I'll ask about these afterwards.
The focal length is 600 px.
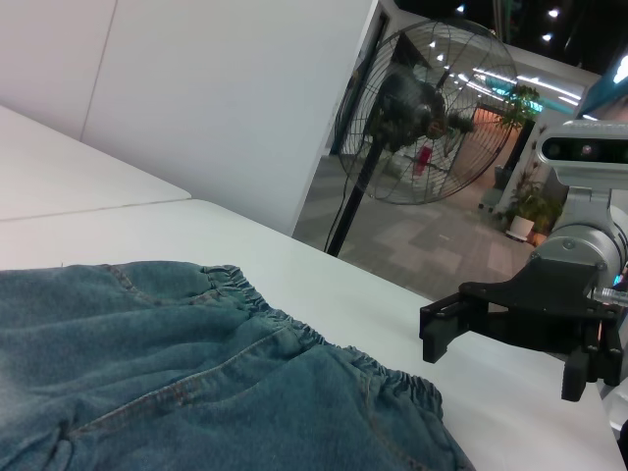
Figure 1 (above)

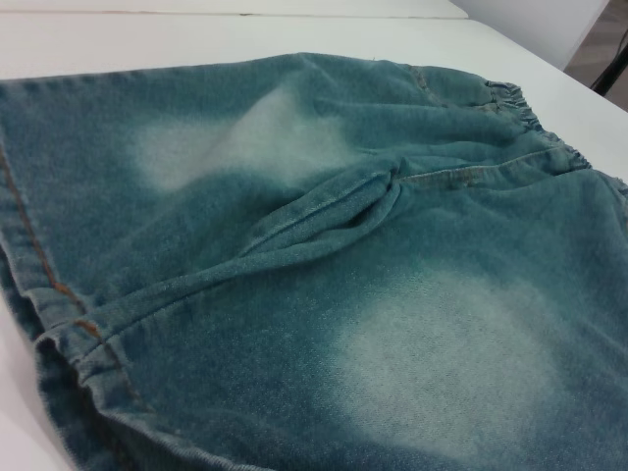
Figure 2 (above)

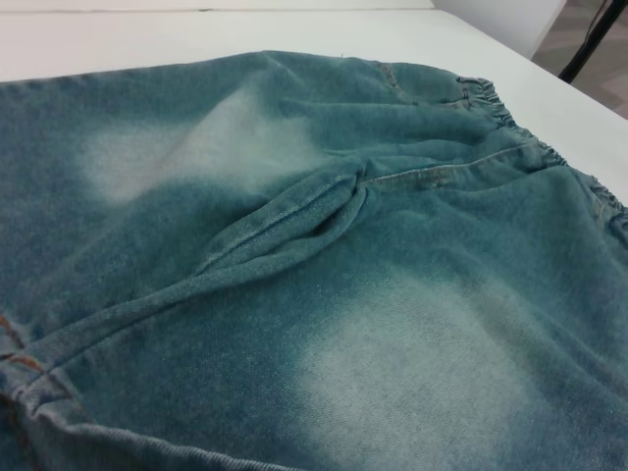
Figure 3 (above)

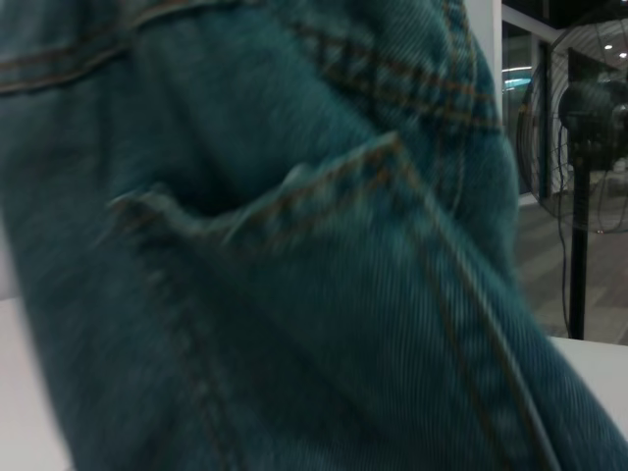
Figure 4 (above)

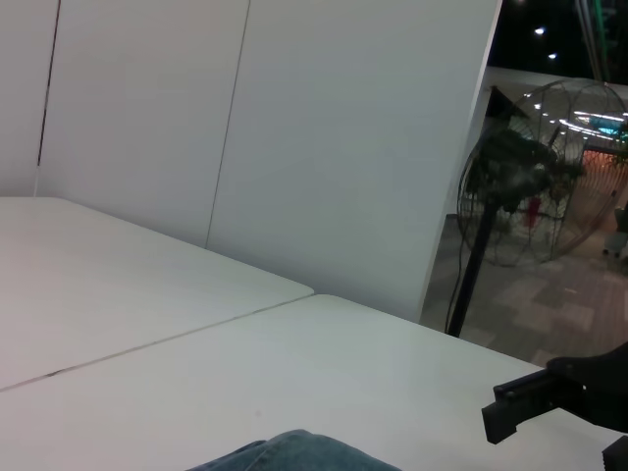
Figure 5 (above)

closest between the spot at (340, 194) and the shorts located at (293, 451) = the shorts located at (293, 451)
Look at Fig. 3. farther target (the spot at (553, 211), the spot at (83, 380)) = the spot at (553, 211)
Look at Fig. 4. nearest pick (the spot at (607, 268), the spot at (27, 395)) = the spot at (27, 395)
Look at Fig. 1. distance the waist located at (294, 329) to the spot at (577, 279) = 21 cm
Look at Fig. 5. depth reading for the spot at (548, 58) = 444 cm
